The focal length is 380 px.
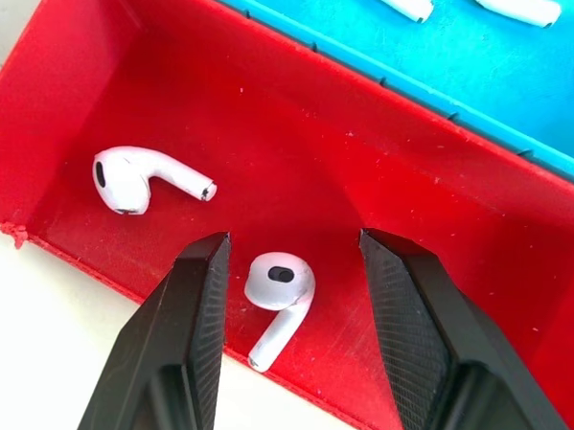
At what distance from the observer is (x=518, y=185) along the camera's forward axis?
89mm

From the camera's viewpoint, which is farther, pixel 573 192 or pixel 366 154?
pixel 366 154

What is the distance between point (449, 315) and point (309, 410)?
59mm

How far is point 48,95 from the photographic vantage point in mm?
100

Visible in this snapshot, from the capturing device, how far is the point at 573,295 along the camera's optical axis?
102 millimetres

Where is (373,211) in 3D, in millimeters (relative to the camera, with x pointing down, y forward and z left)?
(-1, 111, -25)

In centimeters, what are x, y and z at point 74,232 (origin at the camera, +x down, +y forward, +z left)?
(0.5, 11.3, 6.5)

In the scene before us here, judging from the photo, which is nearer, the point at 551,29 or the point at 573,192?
the point at 573,192

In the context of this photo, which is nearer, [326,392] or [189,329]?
[189,329]

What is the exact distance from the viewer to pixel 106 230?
113 mm

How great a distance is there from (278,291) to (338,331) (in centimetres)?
2.1

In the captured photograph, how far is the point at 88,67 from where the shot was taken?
0.108 meters

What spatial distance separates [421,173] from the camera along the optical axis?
0.112 meters

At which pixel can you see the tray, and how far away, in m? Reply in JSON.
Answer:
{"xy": [377, 203], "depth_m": 0.111}

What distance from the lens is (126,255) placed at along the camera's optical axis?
0.368 ft

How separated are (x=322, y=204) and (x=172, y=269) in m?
0.052

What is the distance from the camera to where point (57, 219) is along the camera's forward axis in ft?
0.371
